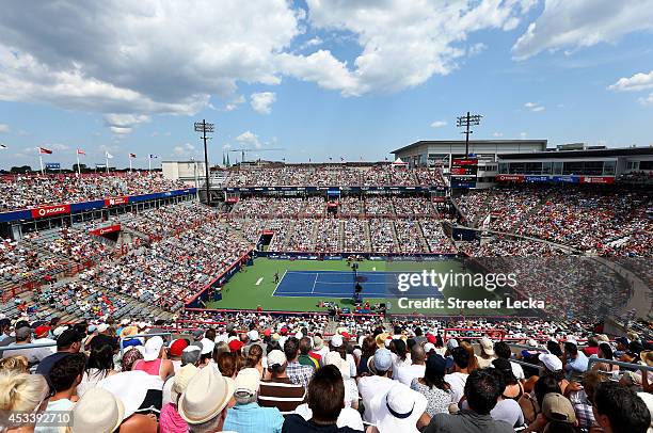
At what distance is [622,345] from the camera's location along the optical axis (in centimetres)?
864

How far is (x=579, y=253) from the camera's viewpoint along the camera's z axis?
25359 millimetres

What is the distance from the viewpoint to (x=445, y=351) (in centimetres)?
779

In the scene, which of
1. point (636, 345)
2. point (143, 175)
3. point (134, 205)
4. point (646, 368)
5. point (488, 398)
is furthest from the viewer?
point (143, 175)

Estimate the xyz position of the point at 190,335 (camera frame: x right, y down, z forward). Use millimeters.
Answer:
(-4434, 3877, 10680)

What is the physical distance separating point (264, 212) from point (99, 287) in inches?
1111

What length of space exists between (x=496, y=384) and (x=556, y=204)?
142ft

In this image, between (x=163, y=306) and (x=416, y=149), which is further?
(x=416, y=149)

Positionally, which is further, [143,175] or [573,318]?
[143,175]

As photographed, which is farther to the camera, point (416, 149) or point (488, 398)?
point (416, 149)

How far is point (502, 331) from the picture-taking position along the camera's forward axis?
13.6 meters

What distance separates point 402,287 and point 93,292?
22207 millimetres

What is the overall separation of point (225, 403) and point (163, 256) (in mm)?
29600

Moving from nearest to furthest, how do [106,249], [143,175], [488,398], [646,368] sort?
[488,398] < [646,368] < [106,249] < [143,175]

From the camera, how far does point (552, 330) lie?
15.3 meters

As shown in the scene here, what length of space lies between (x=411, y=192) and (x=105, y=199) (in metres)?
40.4

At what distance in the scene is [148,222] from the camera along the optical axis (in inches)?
1448

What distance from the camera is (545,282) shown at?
1934 cm

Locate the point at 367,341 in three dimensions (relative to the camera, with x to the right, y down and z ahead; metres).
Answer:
(0.84, 2.58, 6.73)

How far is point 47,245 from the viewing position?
24.3 metres

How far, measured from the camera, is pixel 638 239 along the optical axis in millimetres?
25203

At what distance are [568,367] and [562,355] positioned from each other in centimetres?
111

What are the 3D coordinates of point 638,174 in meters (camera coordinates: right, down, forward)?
(29.67, -4.01, 31.16)
